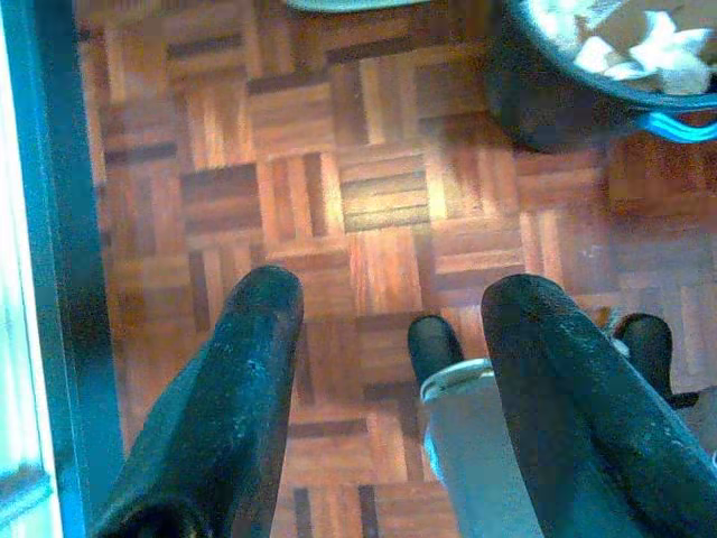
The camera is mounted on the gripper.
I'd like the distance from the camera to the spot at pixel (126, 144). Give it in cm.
70.0
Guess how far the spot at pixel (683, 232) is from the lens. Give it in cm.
62.4
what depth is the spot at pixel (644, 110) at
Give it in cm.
38.7
